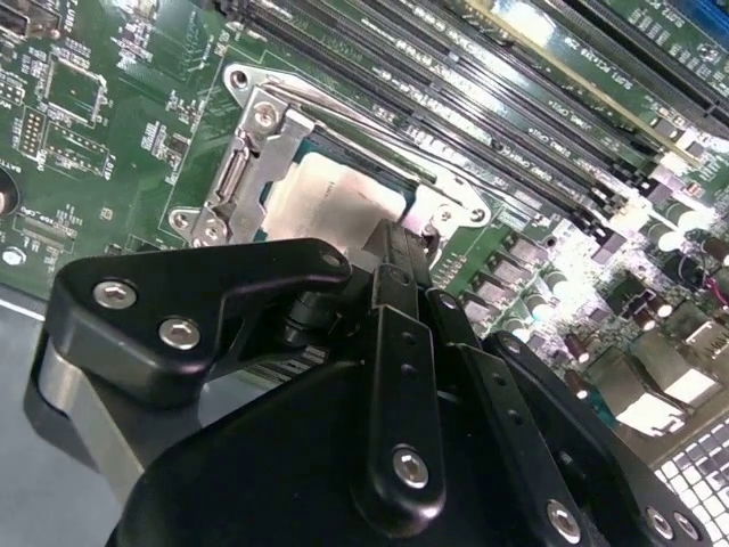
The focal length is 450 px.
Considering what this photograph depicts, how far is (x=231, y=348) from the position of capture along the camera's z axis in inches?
3.85

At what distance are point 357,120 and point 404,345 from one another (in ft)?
0.285

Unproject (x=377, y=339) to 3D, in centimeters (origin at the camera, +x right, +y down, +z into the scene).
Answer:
(0.3, 1.4, 9.0)

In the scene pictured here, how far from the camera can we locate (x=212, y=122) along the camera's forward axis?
0.494ft

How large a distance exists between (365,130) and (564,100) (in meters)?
0.066

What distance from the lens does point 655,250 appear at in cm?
17.6

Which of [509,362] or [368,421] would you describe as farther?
[509,362]

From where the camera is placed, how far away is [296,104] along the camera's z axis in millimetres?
145

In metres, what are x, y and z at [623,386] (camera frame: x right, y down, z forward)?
(0.108, 0.049, 0.186)

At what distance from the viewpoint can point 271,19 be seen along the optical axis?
0.134 metres

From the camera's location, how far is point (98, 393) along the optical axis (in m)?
0.068

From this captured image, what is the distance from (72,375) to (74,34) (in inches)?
4.67

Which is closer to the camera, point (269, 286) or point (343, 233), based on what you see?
point (269, 286)

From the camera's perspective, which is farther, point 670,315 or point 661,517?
point 670,315

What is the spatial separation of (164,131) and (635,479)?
0.535 ft

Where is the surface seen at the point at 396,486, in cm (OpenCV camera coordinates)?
(0.5, 2.9, 6.1)

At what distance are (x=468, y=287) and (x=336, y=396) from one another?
0.114m

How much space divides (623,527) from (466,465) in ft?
0.105

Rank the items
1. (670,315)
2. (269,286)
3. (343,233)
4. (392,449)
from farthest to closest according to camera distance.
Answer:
(670,315)
(343,233)
(269,286)
(392,449)

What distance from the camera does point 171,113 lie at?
149 mm

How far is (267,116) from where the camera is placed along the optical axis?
145 millimetres

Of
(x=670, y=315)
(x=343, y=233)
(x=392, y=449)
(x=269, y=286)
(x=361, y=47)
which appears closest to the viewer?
(x=392, y=449)

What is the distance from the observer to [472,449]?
0.275 feet
